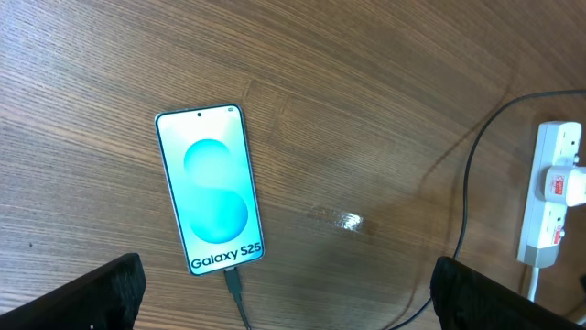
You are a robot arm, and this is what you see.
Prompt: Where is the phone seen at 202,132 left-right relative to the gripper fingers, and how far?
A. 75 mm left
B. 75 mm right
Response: A

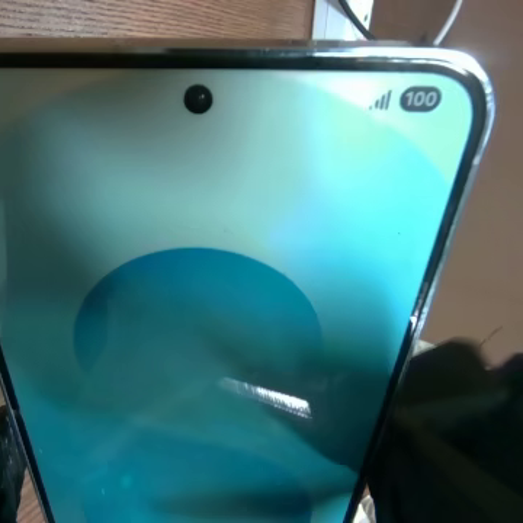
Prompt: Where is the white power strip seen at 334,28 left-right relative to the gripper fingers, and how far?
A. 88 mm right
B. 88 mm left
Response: A

